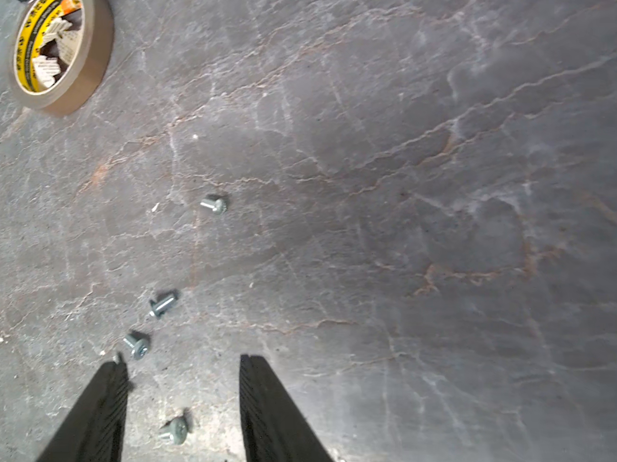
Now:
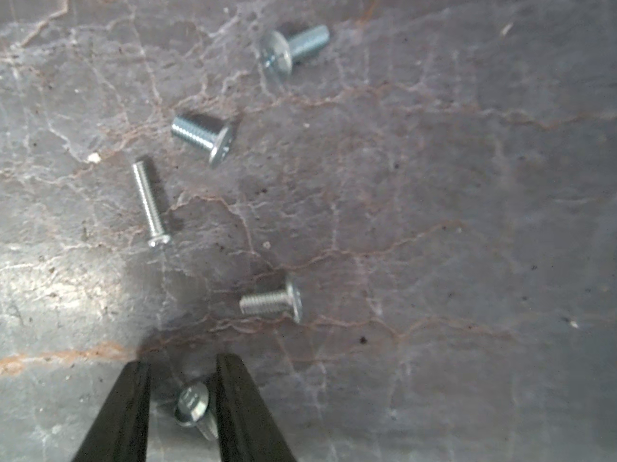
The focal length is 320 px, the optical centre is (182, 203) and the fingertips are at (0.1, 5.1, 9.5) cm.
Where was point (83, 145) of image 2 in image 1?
[99, 347]
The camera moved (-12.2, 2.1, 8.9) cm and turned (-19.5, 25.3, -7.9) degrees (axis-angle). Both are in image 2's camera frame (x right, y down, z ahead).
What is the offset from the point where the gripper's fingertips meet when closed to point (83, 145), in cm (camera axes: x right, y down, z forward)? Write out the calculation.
In image 1: (99, 347)
Lens distortion: small
With the camera's turn undone = (99, 347) rotated by (19.5, -25.3, 7.9) degrees = (-84, 223)
Shift in x = -84 - 83 = -167 px
Pixels from centre = -84 - 182 = -266 px
Depth = (focal length × move right - pixels from centre × move ahead) / shift = (320 × (-12.2) - (-266) × 8.9) / (-167) = (-3904 - (-2367.4)) / (-167) = -1536.6 / (-167) = 9.2 cm
Right of the camera ≈ -2.8 cm
Down from the camera ≈ -1.5 cm
Offset = (right, down, depth) - fingertips = (-2.8, -1.5, 9.2) - (0.1, 5.1, 9.5) = (-2.9, -6.6, -0.3) cm
Would the fingertips close on that exact spot? no
